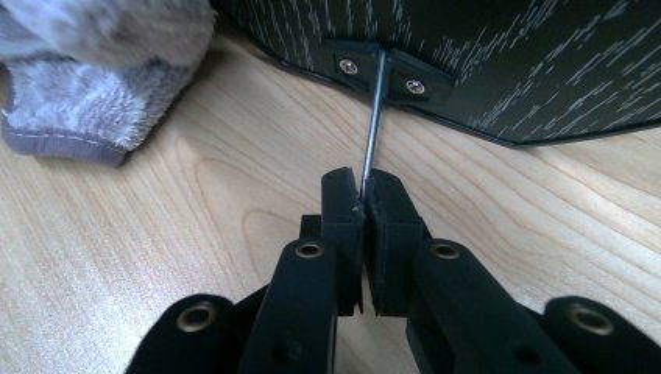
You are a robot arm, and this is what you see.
Q1. Which has more distance from the camera: the thin metal rod located at (373, 117) or the spot at (339, 119)? Answer in a sentence.
A1. Comparing the thin metal rod located at (373, 117) and the spot at (339, 119), the more distant object is the spot at (339, 119).

Q2. Estimate the distance between the camera and the spot at (527, 299). Answer in millimetres. Answer in a sentence.
A2. The spot at (527, 299) is at a depth of 100 mm.

Q3. From where this photo was taken, how far away is the spot at (194, 282)? Answer in millimetres. Answer in a sentence.
A3. The spot at (194, 282) is at a depth of 103 mm.

Q4. Relative to the camera, is the spot at (306, 74) nearer than the spot at (134, 49)? (yes/no)
A4. no

Q5. Tell me whether the spot at (198, 184) is closer to the camera than the spot at (431, 262). (yes/no)
A5. no

Q6. What's the spatial distance between the spot at (527, 299) and the spot at (134, 49)? Answer in millimetres. Answer in a sentence.
A6. The direct distance between the spot at (527, 299) and the spot at (134, 49) works out to 143 mm.

